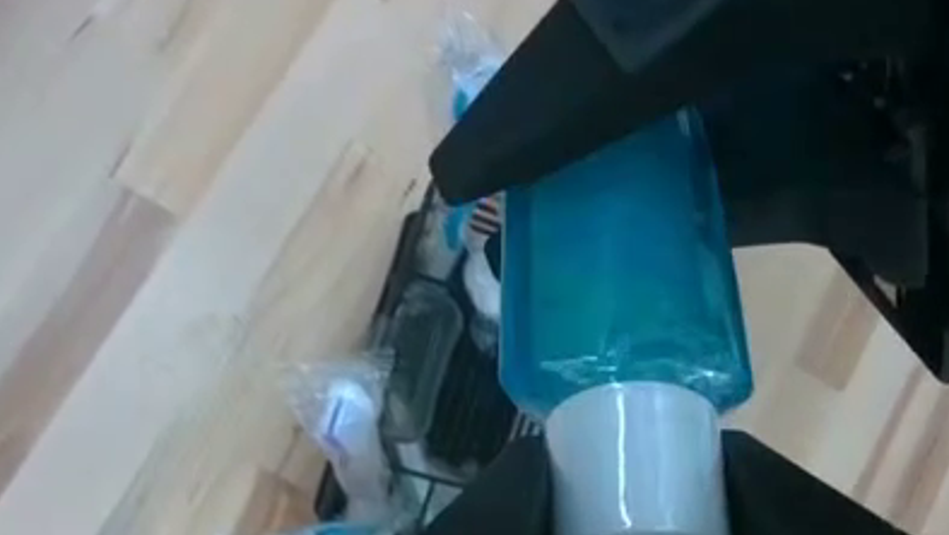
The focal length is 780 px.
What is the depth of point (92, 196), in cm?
36.1
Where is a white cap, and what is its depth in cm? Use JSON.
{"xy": [641, 524], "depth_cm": 8.4}
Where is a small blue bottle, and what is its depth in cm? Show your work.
Pixel: (625, 367)
Edge pixels: (505, 388), (744, 342)
Size in the image = √((744 − 505)² + (388 − 342)²) = 243 px
True size ≈ 3.3 cm
Distance from the camera = focal length × true size / size in the image = 780 × 3.3 / 243 = 10.6 cm
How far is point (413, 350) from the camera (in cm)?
30.7
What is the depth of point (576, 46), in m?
0.122
